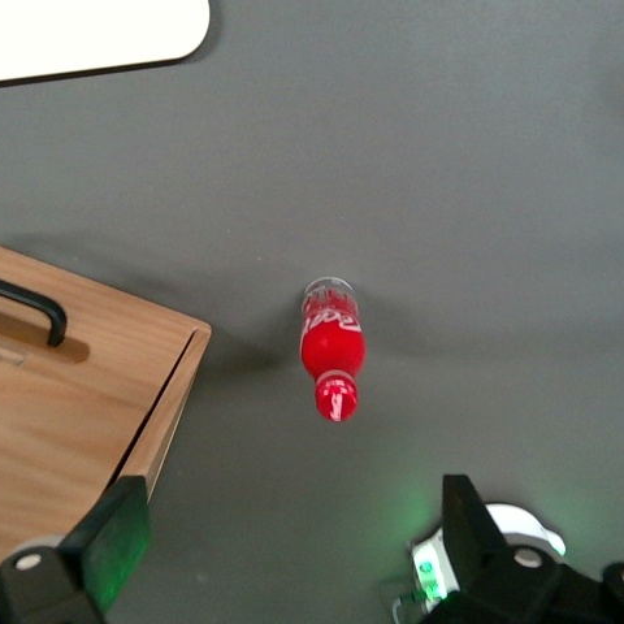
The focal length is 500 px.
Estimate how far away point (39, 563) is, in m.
0.10
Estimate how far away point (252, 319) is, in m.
0.50
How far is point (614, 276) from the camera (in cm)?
49.8
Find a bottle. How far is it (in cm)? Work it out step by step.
Position in the image: (333, 350)
Opposite edges: (300, 349), (364, 349)
Size in the image = 364 - 300 = 64 px
Real size ≈ 4.9 cm
Distance from the camera = focal length * real size / size in the image = 500 * 4.9 / 64 = 38.3 cm
